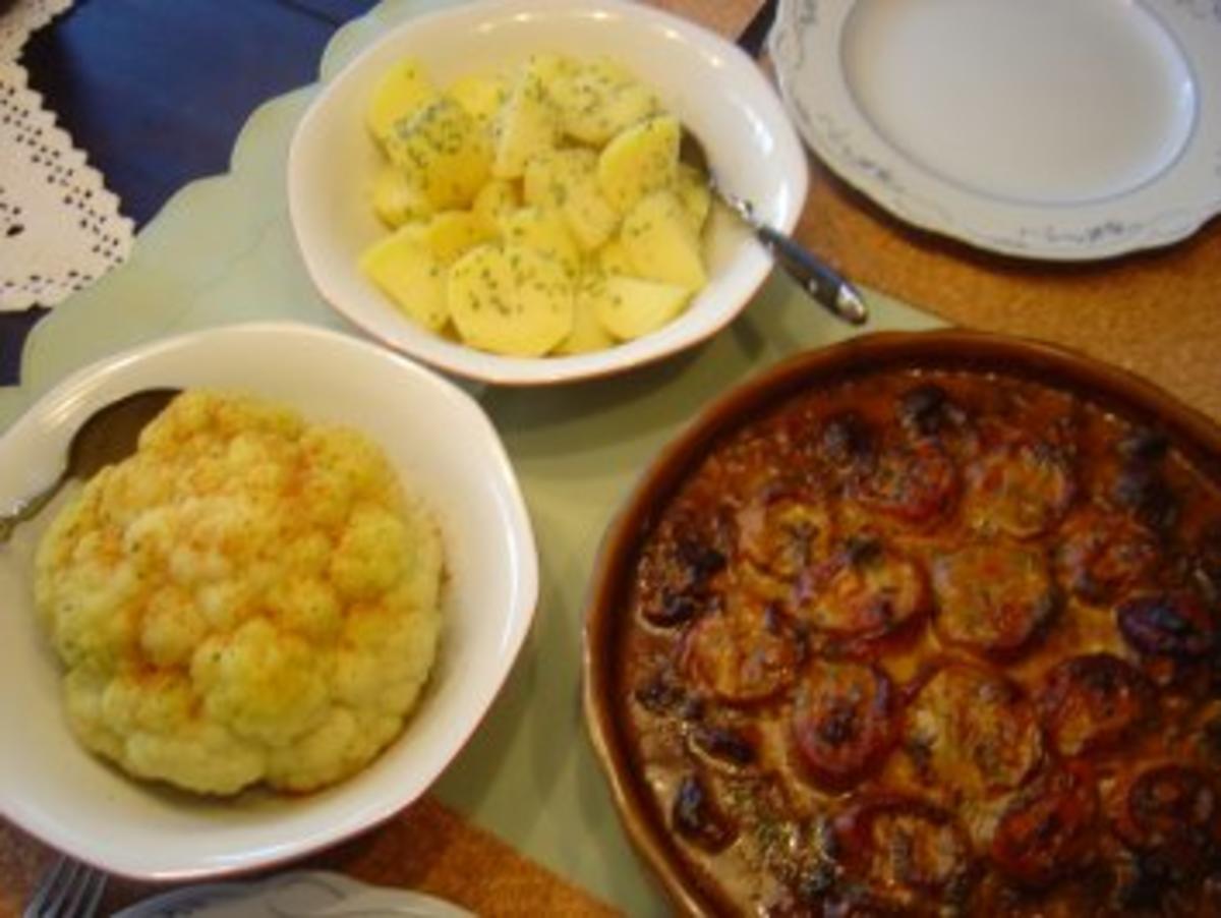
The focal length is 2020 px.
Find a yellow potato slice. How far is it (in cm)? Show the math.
Position in the image: (511, 300)
Edge pixels: (450, 277), (572, 324)
Apparent size = sqrt((572 - 450)^2 + (324 - 277)^2) = 131 px
Real size: about 5.8 cm
Depth = focal length * real size / apparent size = 2020 * 5.8 / 131 = 89.4 cm
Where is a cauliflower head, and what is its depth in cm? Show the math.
Position in the image: (243, 599)
Edge pixels: (56, 650), (438, 540)
Apparent size = sqrt((438 - 56)^2 + (650 - 540)^2) = 398 px
Real size: about 15.2 cm
Depth = focal length * real size / apparent size = 2020 * 15.2 / 398 = 77.1 cm
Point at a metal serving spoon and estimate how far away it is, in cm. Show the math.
Position in the image: (783, 244)
Edge pixels: (679, 147), (862, 323)
Apparent size = sqrt((862 - 679)^2 + (323 - 147)^2) = 254 px
Real size: about 11.0 cm
Depth = focal length * real size / apparent size = 2020 * 11.0 / 254 = 87.5 cm
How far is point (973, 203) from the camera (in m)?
0.97
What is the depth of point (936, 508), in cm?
82.5
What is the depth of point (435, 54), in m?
0.99
